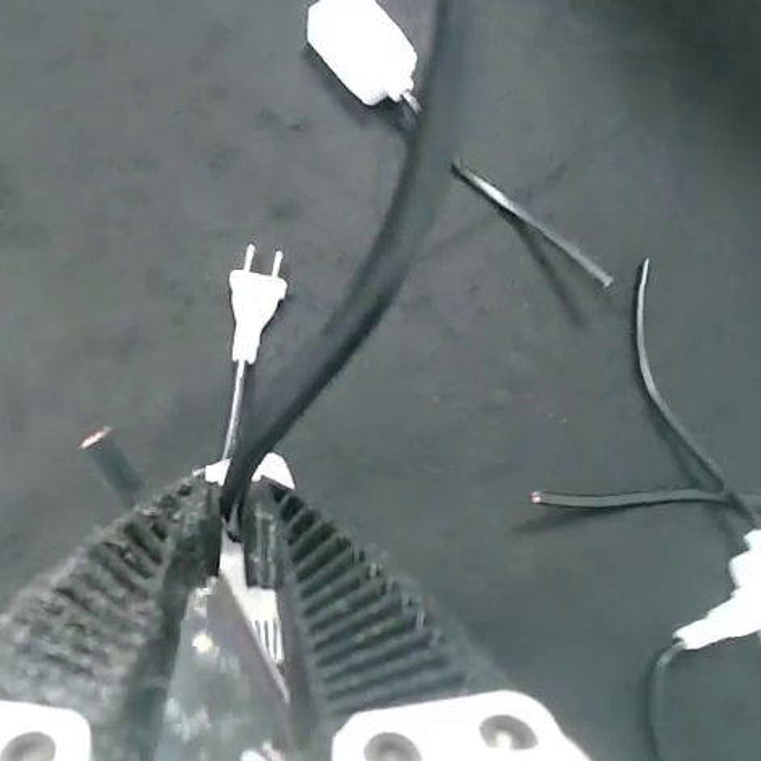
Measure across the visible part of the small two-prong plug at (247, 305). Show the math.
Real span ≈ 2.1 cm
Opposite edges: (231, 305), (278, 305)
Apparent span = 278 − 231 = 47 px
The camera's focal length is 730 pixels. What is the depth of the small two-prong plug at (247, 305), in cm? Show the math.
Depth = focal length × real span / apparent span = 730 × 2.1 / 47 = 32.6 cm
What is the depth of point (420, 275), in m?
0.332
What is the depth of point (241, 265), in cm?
33.1
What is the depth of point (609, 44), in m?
0.361
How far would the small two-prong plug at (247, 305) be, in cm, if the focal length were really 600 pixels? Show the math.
Depth = focal length × real span / apparent span = 600 × 2.1 / 47 = 26.8 cm
